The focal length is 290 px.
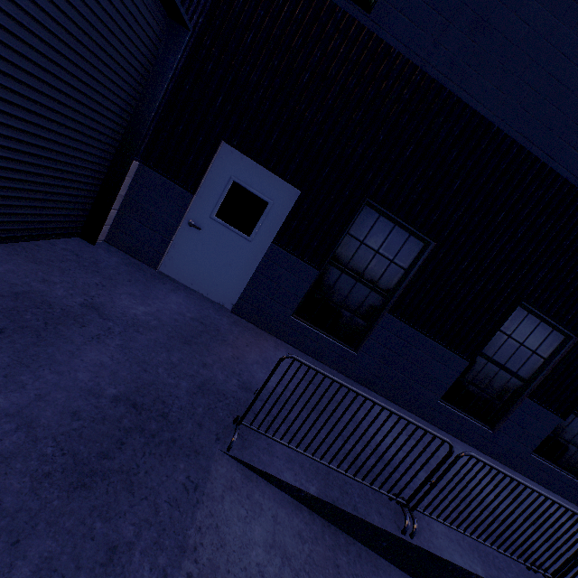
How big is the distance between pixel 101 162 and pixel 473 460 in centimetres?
820

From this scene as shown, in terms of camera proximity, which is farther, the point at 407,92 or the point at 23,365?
the point at 407,92

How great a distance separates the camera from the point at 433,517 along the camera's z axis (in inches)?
118

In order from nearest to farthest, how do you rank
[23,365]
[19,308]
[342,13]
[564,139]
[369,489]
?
[23,365] → [19,308] → [369,489] → [342,13] → [564,139]

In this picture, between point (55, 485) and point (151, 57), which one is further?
point (151, 57)

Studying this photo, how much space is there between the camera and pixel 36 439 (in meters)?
1.81

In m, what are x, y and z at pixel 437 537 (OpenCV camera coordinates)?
(1.57, 2.62, 3.05)

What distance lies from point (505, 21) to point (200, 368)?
6625 mm

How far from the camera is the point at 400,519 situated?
2980mm

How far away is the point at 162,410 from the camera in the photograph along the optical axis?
254 centimetres

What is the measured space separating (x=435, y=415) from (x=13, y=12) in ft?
26.2

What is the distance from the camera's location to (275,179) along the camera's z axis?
193 inches

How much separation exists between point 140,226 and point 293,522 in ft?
15.6

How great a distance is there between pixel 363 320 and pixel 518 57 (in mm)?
4814

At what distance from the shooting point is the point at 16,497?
1526 millimetres

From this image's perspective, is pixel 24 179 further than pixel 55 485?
Yes

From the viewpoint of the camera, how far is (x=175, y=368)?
3.12 meters

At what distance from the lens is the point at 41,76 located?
278 cm

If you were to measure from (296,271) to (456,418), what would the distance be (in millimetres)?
4528

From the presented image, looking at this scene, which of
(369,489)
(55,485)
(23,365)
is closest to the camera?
(55,485)

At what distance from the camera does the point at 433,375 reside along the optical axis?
5719mm

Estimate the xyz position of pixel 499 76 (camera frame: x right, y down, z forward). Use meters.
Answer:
(3.30, -3.33, 4.52)

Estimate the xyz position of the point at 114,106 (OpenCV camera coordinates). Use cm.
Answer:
(-232, -243, 383)
